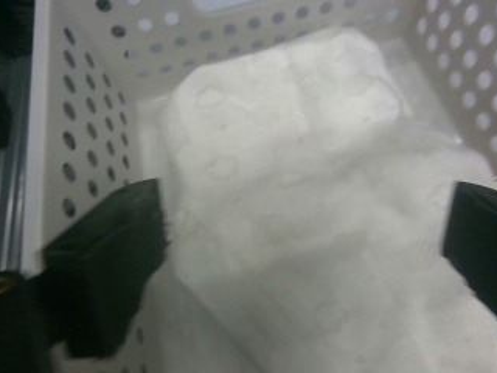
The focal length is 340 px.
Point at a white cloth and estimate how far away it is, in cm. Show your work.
Location: (308, 182)
Endpoints: (195, 291), (492, 176)
Apparent size = √((492 − 195)² + (291 − 176)²) = 318 px
Actual size ≈ 14.9 cm
Depth = focal length × actual size ÷ apparent size = 340 × 14.9 ÷ 318 = 15.9 cm
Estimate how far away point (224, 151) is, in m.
0.18
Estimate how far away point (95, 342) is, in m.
0.06
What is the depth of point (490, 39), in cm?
16.3
